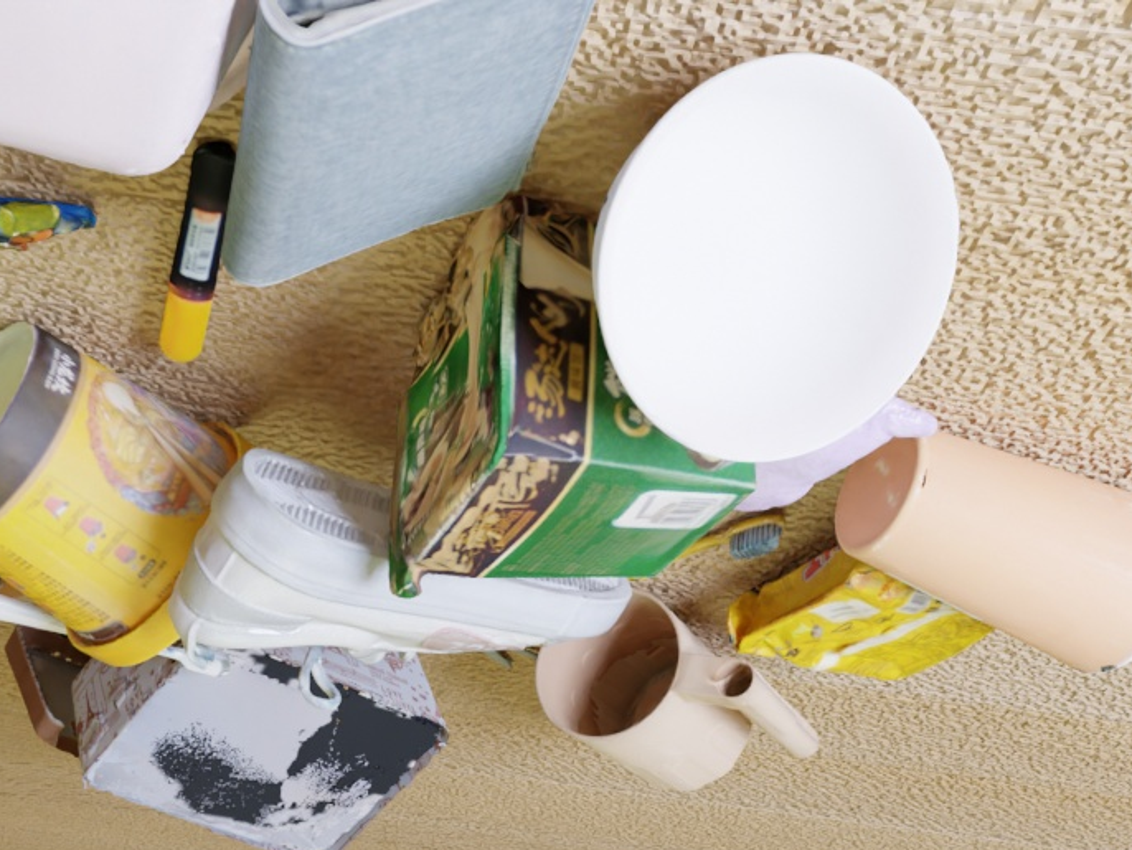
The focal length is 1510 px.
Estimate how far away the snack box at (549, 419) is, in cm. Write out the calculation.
Opposite edges: (536, 199), (536, 576)
True span across the line of sight: about 13.5 cm
Span in the image = 576 - 199 = 377 px
Depth = focal length * true span / span in the image = 1510 * 13.5 / 377 = 54.1 cm
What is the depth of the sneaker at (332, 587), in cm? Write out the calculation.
Opposite edges: (215, 491), (612, 628)
True span across the line of sight: about 18.1 cm
Span in the image = sqrt((612 - 215)^2 + (628 - 491)^2) = 420 px
Depth = focal length * true span / span in the image = 1510 * 18.1 / 420 = 65.1 cm
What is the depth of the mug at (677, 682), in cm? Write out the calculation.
Opposite edges: (540, 650), (817, 749)
True span across the line of sight: about 15.6 cm
Span in the image = sqrt((817 - 540)^2 + (749 - 650)^2) = 294 px
Depth = focal length * true span / span in the image = 1510 * 15.6 / 294 = 80.1 cm
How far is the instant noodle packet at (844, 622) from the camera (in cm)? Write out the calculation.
Opposite edges: (744, 593), (967, 647)
True span across the line of sight: about 10.9 cm
Span in the image = sqrt((967 - 744)^2 + (647 - 593)^2) = 229 px
Depth = focal length * true span / span in the image = 1510 * 10.9 / 229 = 71.9 cm
